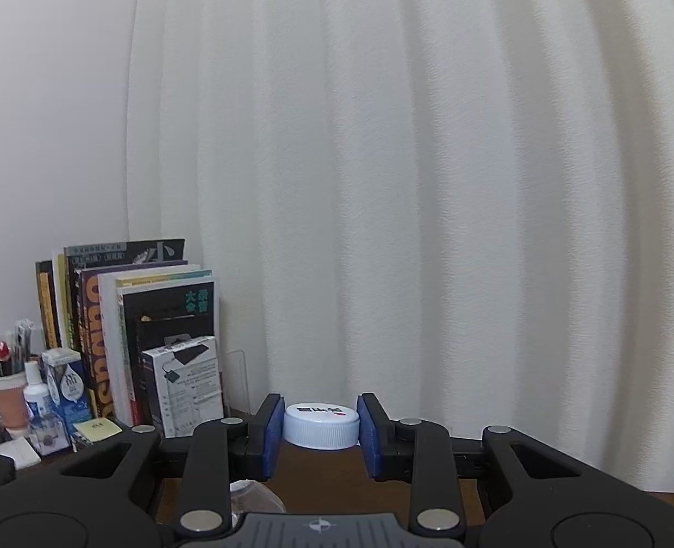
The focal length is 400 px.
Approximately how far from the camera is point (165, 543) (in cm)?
4.8

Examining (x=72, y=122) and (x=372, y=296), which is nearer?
(x=372, y=296)

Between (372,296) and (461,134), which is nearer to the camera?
(461,134)

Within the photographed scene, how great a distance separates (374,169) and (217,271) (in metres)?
0.314

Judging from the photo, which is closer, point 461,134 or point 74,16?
point 461,134

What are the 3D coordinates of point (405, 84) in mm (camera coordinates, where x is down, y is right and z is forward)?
(-251, 90, 491)

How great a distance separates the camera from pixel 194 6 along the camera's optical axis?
673 mm

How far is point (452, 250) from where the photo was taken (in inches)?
18.53

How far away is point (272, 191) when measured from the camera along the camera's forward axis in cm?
58.6

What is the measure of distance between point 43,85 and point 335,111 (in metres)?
0.684

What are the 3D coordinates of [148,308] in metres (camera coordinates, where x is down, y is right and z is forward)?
(0.044, -0.257, 0.513)

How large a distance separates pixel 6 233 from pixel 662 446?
112.2 cm

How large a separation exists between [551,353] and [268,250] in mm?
414

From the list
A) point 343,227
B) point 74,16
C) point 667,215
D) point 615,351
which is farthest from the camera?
point 74,16

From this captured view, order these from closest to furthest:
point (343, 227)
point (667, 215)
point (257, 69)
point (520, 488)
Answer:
point (520, 488) < point (667, 215) < point (343, 227) < point (257, 69)

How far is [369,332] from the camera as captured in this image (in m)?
0.536

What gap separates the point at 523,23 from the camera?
39.6 centimetres

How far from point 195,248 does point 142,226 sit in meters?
0.219

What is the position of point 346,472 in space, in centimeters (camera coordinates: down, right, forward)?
(24.3, 1.3, 45.7)

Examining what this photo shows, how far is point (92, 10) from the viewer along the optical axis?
2.340 feet

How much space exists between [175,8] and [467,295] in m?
0.829

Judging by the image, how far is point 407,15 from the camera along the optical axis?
46.9 centimetres

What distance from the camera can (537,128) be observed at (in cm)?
41.1
